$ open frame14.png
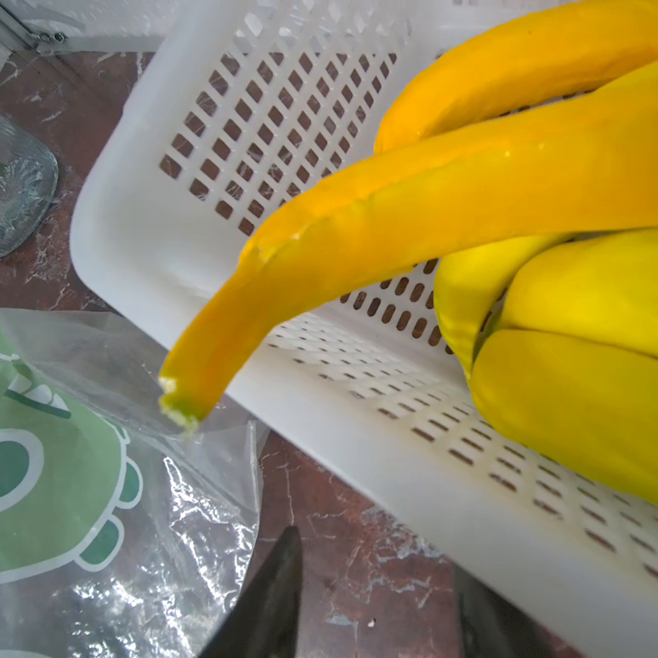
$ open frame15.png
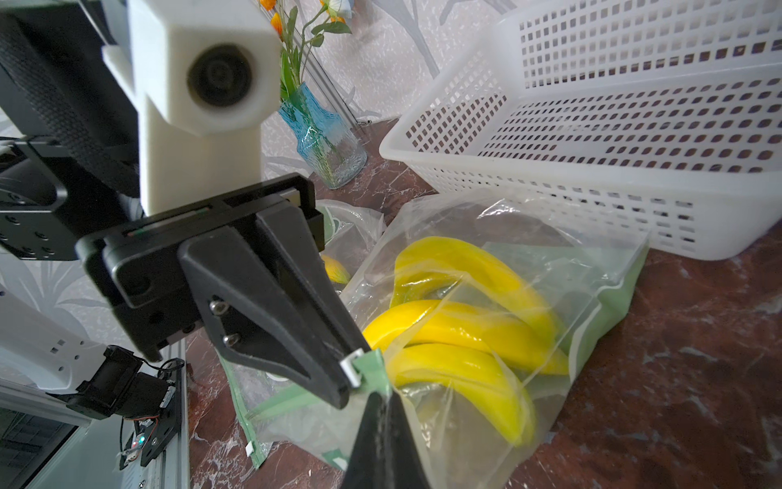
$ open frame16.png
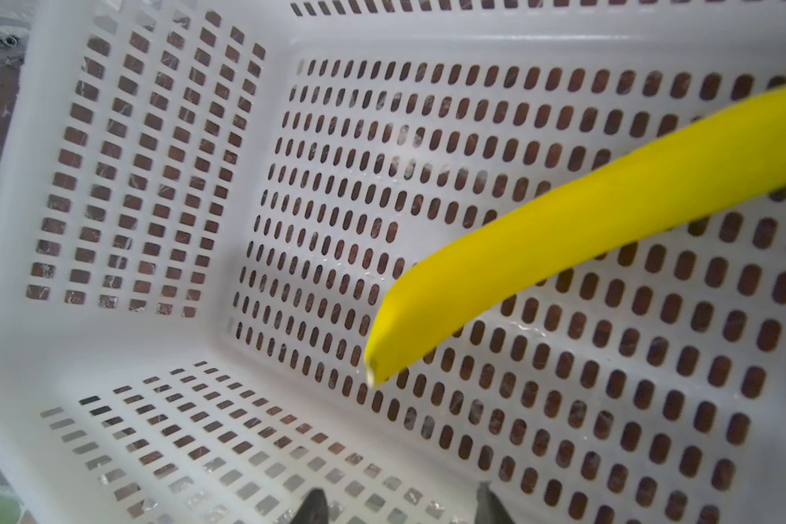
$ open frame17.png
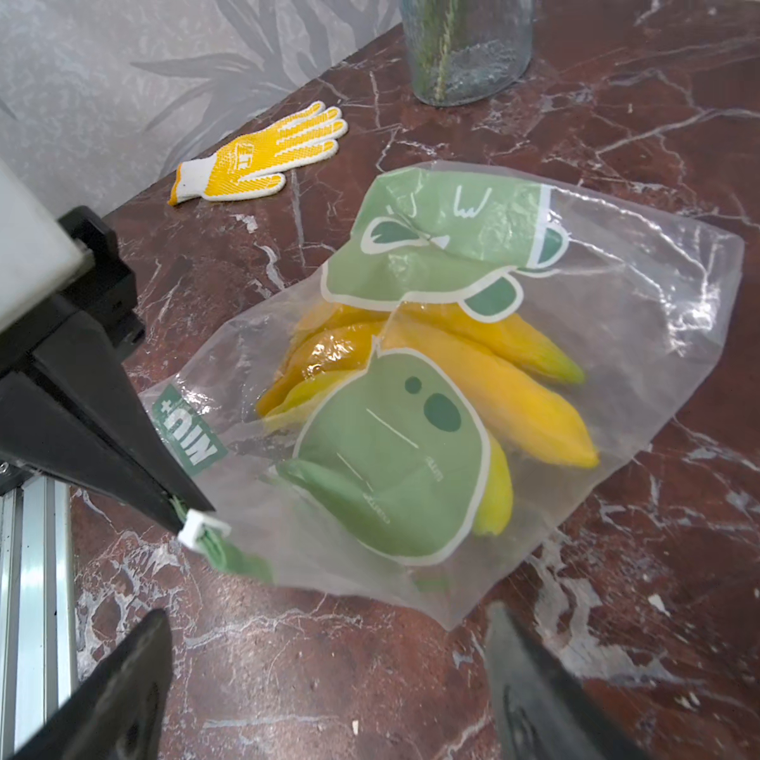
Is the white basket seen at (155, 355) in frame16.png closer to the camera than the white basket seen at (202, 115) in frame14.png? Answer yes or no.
no

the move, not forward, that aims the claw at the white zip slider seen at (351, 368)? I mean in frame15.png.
left 0.011m and up 0.008m

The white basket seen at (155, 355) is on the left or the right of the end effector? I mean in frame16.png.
left

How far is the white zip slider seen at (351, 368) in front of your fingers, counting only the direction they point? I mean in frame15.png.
0.007m

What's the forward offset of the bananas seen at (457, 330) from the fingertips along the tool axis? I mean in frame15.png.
0.079m

